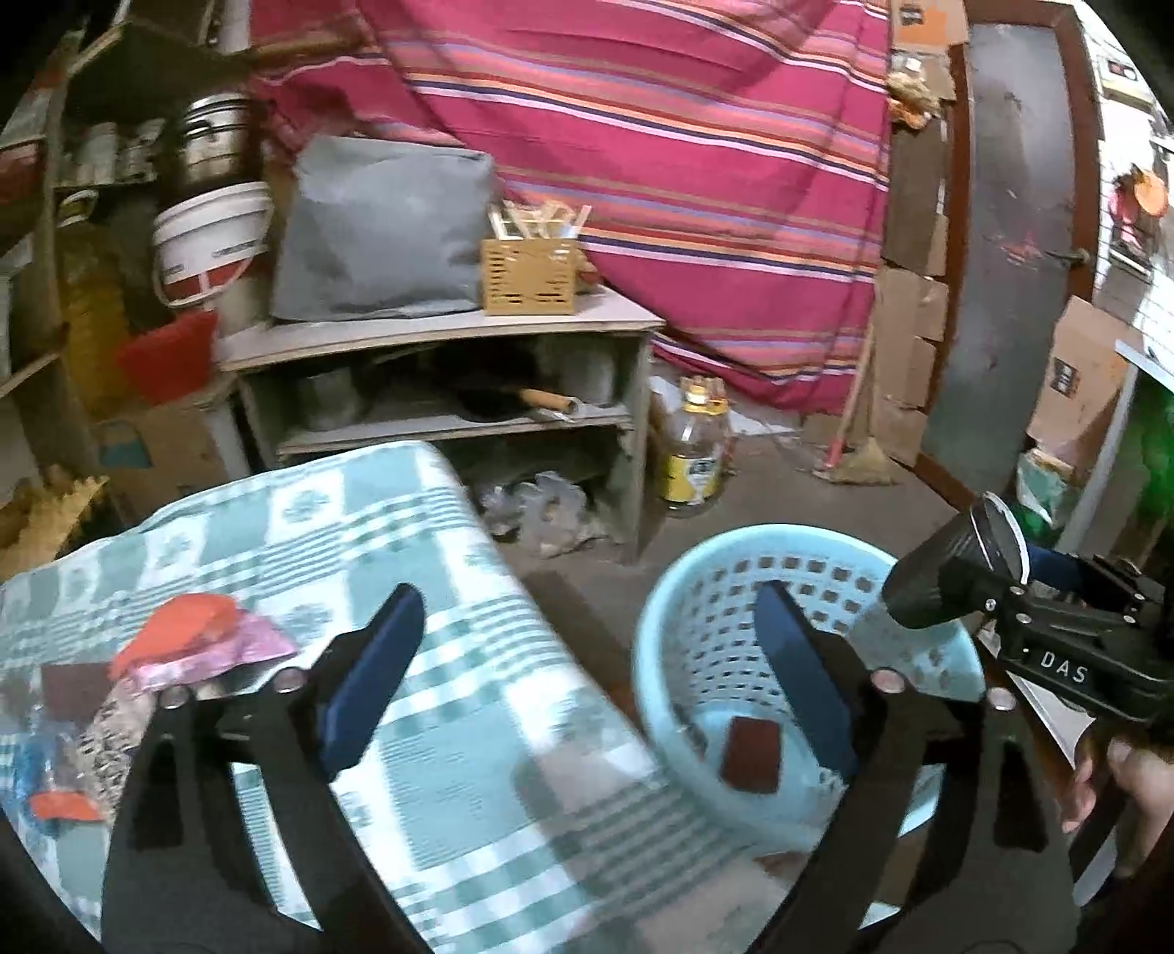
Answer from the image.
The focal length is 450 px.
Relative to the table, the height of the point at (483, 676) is 0.0 centimeters.
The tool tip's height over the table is 13.0 centimeters.
